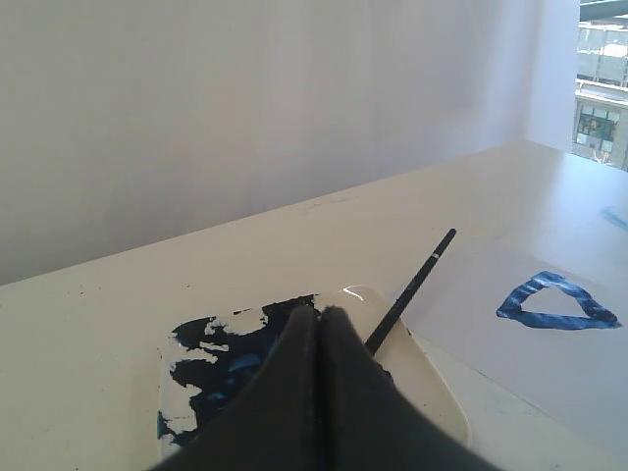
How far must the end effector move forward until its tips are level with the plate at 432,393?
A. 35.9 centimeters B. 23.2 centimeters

B

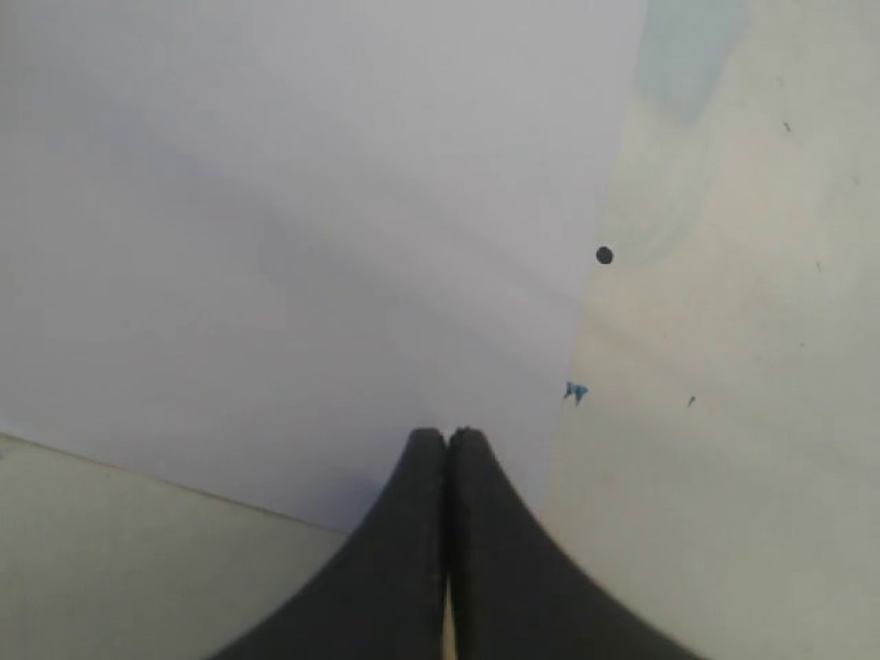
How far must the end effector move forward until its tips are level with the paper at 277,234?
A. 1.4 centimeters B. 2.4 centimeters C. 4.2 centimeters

B

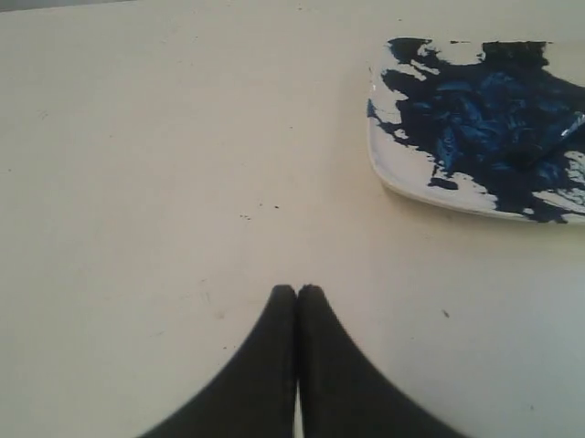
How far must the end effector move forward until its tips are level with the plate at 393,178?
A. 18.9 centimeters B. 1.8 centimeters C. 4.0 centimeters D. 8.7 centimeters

A

